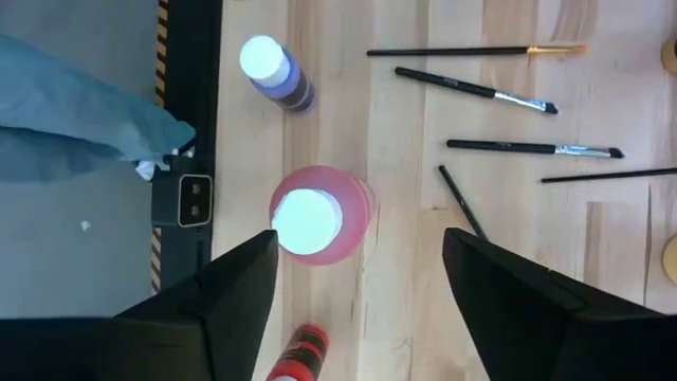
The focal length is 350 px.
From the camera's point of view, does the pink bottle at pixel column 315, row 216 need to move closer or farther to get to the purple bottle at pixel column 276, row 70? -> farther
Imagine sliding the red bottle at pixel column 294, row 356 to where the purple bottle at pixel column 276, row 70 is: how far left/right, up/down and forward/back does it go, by the camera's axes? [mm] Roughly is fine. -> left by 5 mm, up by 199 mm and back by 49 mm
Would the pink bottle at pixel column 315, row 216 need to move right to be level horizontally with the gripper, the gripper staying put? -> yep
Starting at the red bottle at pixel column 294, row 356 in the picture, would you move down or up to reach the pink bottle at pixel column 315, row 216? -> up
